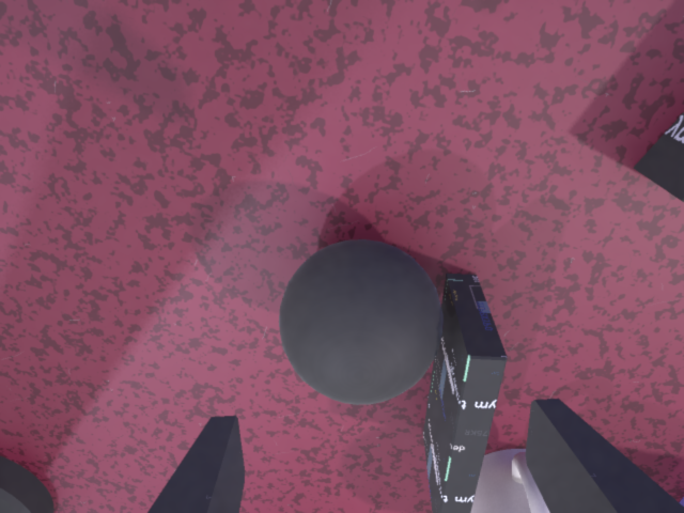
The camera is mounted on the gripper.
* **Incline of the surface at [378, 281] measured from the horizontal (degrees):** 63°
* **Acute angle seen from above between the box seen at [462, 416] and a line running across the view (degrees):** 89°
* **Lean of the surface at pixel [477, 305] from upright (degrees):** 0°
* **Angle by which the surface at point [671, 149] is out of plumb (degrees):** 0°
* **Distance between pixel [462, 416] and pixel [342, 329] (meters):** 0.06m
